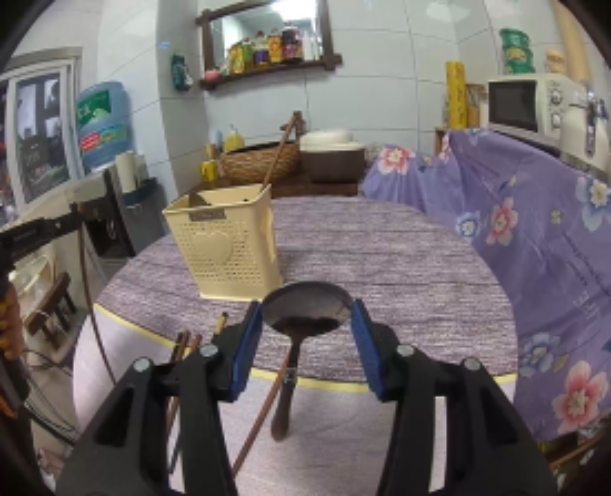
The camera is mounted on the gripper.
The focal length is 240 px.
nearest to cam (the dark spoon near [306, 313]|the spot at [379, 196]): the dark spoon near [306, 313]
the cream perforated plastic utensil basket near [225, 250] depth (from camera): 28.5 centimetres
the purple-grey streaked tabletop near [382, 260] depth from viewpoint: 38.6 centimetres
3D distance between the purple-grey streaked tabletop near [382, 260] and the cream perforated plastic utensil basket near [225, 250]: 25.3 centimetres
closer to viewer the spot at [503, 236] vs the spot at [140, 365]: the spot at [140, 365]
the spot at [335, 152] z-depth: 72.4 centimetres
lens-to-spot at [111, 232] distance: 78.8 centimetres
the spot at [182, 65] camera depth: 76.8 centimetres
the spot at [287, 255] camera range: 43.4 centimetres
